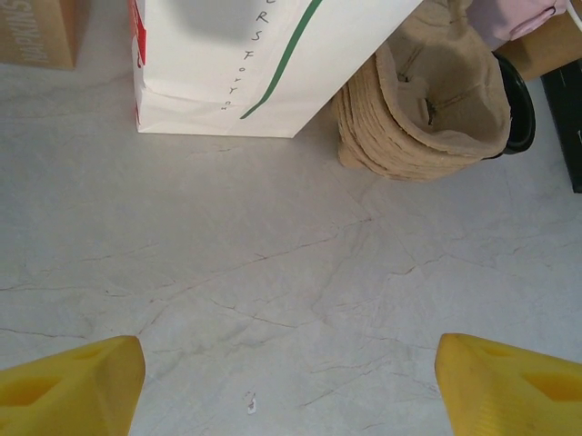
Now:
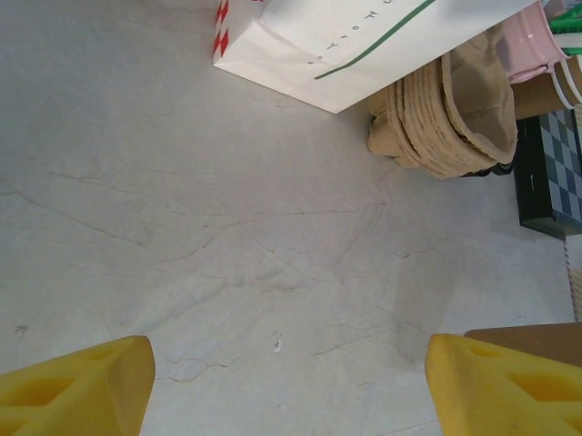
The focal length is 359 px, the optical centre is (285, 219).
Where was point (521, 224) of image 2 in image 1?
[575, 191]
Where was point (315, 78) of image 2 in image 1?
[240, 118]
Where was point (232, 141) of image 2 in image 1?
[170, 204]
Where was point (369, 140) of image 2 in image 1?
[338, 155]
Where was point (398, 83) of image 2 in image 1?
[344, 92]
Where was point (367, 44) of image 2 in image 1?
[268, 78]
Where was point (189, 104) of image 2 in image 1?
[117, 180]
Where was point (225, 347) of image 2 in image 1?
[190, 420]
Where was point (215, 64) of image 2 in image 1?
[139, 130]
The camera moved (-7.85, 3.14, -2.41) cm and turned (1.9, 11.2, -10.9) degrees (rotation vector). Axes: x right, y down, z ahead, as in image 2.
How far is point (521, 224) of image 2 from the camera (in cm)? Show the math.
Same point in image 1: (575, 191)
Lens distortion: small
Corrected for the turn = (575, 191) rotated by (-1.9, -11.2, 10.9) degrees = (473, 248)
Shift in x = 473 - 521 = -48 px
Pixels from centre = 473 - 285 = 188 px
Depth = (focal length * move right - pixels from centre * move ahead) / shift = (359 * (-7.85) - 188 * (-2.41)) / (-48) = (-2818.15 - (-453.08)) / (-48) = -2365.07 / (-48) = 49.3 cm
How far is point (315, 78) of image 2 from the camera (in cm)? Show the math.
Same point in image 1: (240, 118)
Lens distortion: small
Corrected for the turn = (240, 118) rotated by (-1.9, -11.2, 10.9) degrees = (187, 113)
Shift in x = 187 - 315 = -128 px
Pixels from centre = 187 - 285 = -98 px
Depth = (focal length * move right - pixels from centre * move ahead) / shift = (359 * (-7.85) - (-98) * (-2.41)) / (-128) = (-2818.15 - 236.18) / (-128) = -3054.33 / (-128) = 23.9 cm
